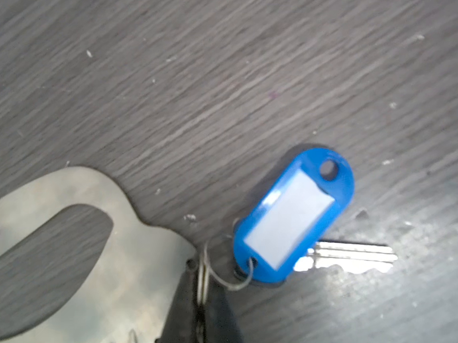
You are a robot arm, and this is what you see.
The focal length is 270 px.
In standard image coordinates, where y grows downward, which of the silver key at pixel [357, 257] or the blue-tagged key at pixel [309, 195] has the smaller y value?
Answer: the blue-tagged key
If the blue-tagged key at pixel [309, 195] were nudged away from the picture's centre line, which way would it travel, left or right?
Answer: right
